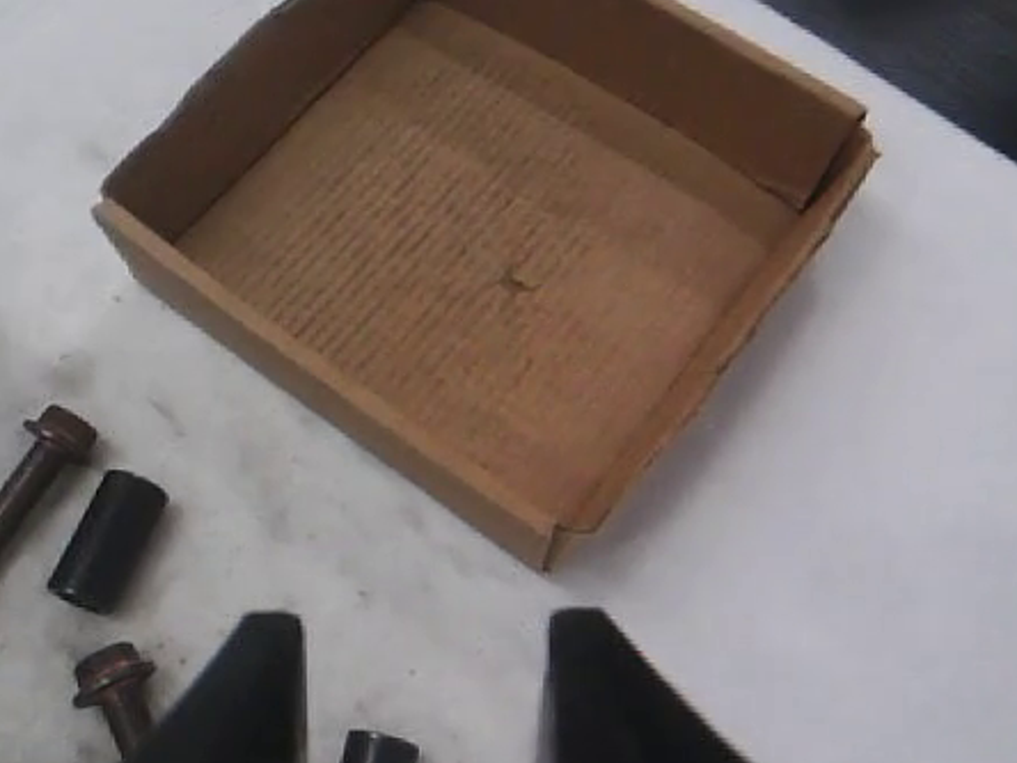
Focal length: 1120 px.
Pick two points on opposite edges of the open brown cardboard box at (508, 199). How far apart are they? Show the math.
Real size ≈ 16.9 cm
Edges: (261, 18), (730, 363)
Size in pixels = sqrt((730 - 261)^2 + (363 - 18)^2) = 582 px
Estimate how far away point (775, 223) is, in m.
0.341
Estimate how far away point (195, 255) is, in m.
0.335
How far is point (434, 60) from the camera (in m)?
0.367
